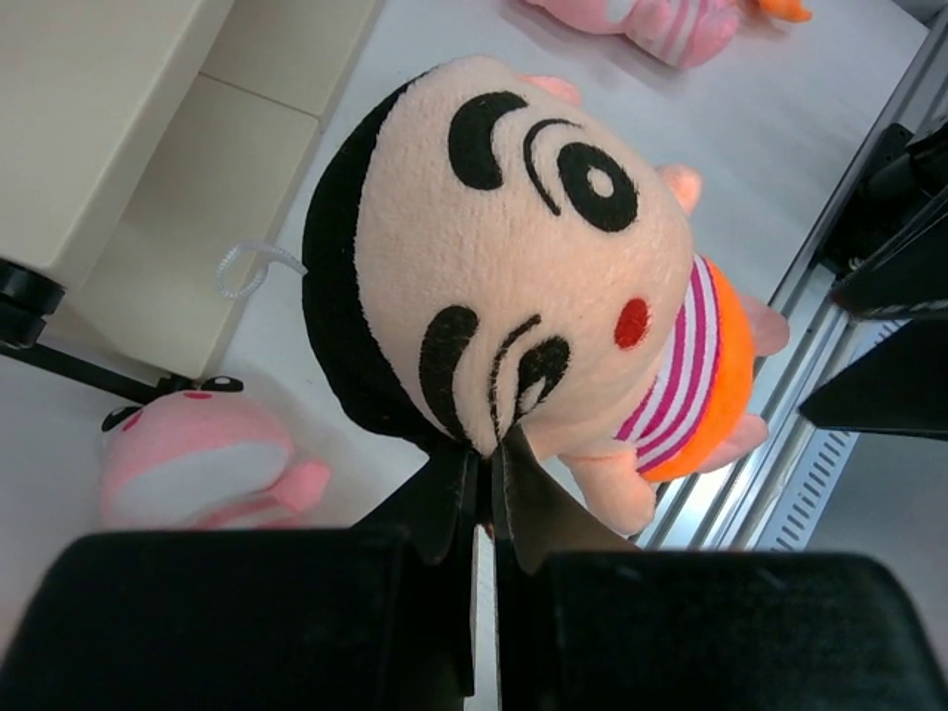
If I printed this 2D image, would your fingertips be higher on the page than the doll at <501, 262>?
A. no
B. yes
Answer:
A
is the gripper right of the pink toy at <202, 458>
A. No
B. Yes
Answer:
B
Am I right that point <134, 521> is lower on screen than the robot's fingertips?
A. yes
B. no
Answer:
A
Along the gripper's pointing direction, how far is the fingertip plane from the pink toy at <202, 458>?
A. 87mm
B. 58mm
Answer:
A
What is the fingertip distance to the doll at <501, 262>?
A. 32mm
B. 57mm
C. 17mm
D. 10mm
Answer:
B
